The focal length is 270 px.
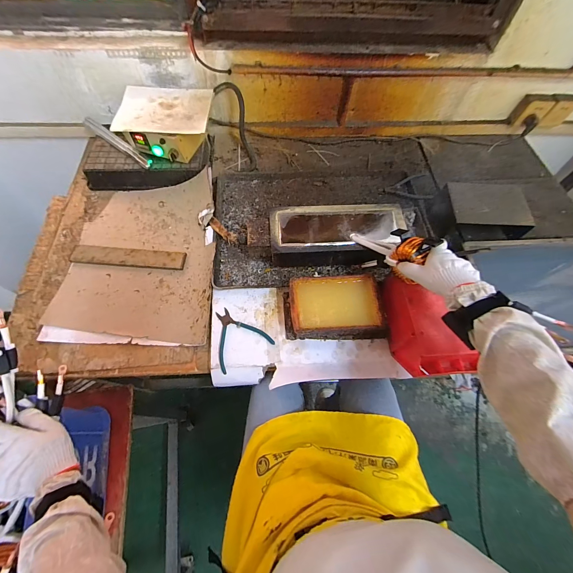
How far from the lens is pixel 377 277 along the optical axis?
71.2 centimetres

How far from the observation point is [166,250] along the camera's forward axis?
0.755 meters

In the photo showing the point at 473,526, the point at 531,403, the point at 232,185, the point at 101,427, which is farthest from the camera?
the point at 473,526

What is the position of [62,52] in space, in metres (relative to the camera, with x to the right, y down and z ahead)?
(-0.631, -0.661, 0.770)

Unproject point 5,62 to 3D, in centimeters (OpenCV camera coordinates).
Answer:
(-80.7, -64.5, 78.3)

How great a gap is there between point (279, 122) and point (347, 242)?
0.599m

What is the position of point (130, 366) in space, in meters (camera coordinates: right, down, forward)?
(-0.359, 0.183, 0.624)

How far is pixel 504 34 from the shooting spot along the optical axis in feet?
2.623

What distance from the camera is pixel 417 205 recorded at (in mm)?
832

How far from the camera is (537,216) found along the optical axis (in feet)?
2.897

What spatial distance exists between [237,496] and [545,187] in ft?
4.174

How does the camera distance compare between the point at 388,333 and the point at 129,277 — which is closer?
the point at 388,333

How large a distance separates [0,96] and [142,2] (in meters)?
0.554

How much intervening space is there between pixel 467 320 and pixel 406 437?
0.309 metres

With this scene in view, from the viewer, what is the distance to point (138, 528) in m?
1.067

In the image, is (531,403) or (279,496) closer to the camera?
(531,403)

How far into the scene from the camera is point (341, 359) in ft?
2.006

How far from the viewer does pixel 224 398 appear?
1.405 meters

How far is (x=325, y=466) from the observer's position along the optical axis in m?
0.511

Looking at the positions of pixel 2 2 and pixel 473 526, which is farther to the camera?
pixel 473 526

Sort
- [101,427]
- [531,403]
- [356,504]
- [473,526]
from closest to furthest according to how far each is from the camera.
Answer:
[531,403]
[356,504]
[101,427]
[473,526]

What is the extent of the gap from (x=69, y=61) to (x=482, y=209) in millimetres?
1236

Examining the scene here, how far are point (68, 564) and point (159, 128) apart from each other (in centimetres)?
86.8
